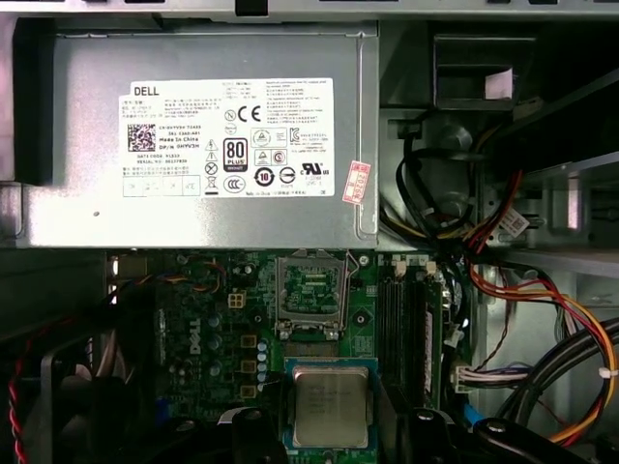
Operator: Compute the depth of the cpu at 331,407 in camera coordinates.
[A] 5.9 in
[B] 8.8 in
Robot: A
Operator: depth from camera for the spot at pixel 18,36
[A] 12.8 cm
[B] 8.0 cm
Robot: A
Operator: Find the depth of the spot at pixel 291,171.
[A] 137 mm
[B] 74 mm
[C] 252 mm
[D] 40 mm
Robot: A
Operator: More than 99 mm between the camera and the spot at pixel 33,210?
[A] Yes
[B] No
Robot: A
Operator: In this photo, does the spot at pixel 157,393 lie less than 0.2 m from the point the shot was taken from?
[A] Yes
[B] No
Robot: B
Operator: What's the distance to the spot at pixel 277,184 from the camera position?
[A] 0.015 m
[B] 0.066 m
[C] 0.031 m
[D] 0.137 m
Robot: D
